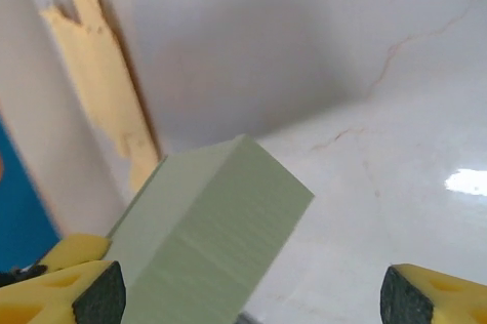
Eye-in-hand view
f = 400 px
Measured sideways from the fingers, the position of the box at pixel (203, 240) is 2 cm left.
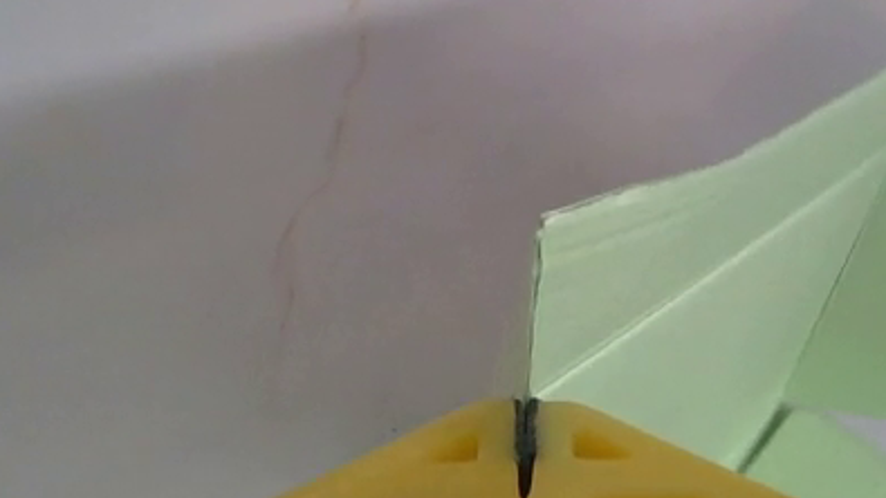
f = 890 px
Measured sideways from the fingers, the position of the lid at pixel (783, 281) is 6 cm right.
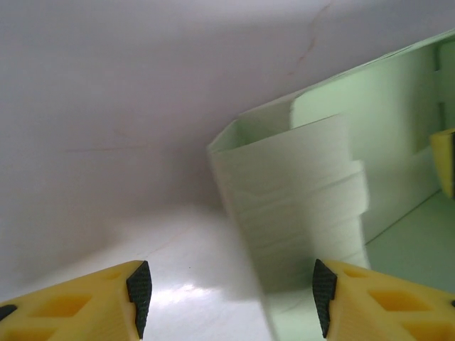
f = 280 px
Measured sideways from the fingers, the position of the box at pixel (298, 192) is 2 cm right.
